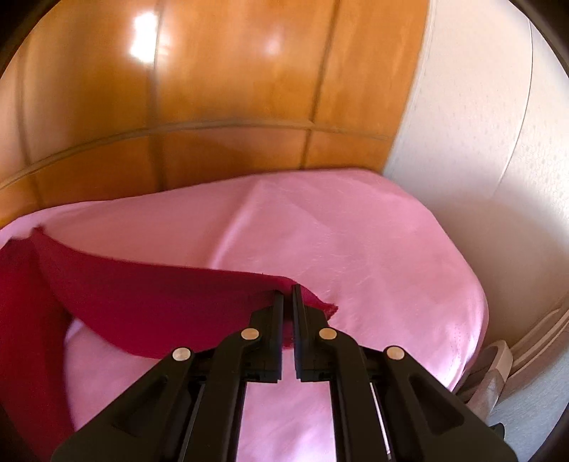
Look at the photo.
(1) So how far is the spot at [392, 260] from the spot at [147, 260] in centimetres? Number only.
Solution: 41.0
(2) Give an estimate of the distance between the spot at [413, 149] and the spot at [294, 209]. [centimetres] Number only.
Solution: 54.2
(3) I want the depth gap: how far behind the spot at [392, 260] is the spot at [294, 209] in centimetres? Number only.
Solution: 6.3
